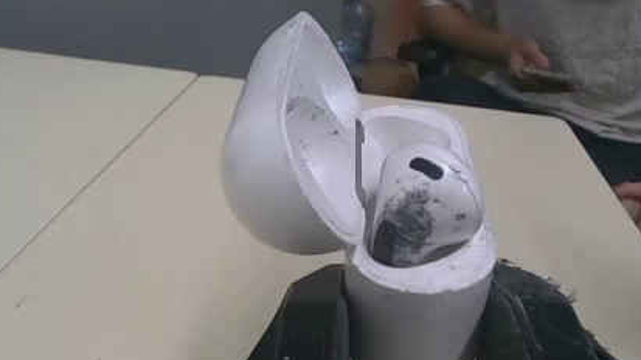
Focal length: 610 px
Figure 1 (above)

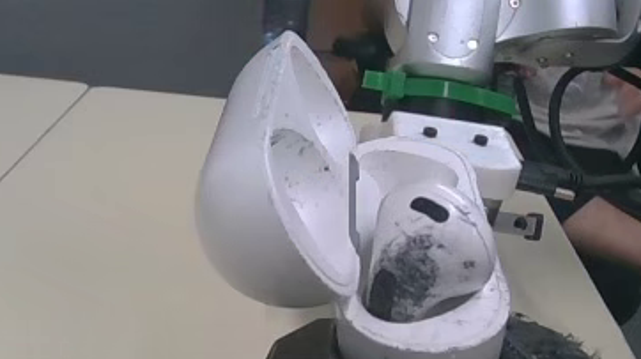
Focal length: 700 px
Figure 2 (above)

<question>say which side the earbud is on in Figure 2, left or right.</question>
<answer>right</answer>
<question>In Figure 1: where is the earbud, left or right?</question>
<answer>right</answer>
